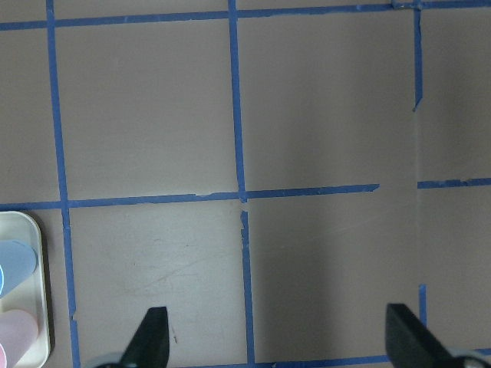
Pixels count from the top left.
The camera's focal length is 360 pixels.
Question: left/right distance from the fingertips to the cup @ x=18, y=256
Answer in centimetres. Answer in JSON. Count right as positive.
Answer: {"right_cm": -30.1}

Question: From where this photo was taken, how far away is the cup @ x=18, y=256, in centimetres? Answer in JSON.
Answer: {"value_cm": 44.3}

